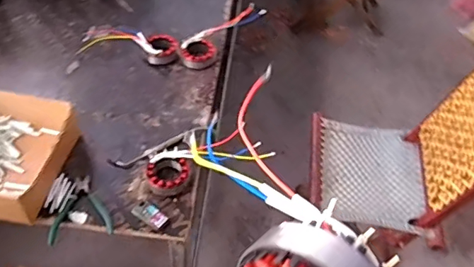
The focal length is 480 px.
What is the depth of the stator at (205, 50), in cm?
126.1
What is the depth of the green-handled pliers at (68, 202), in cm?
91.2
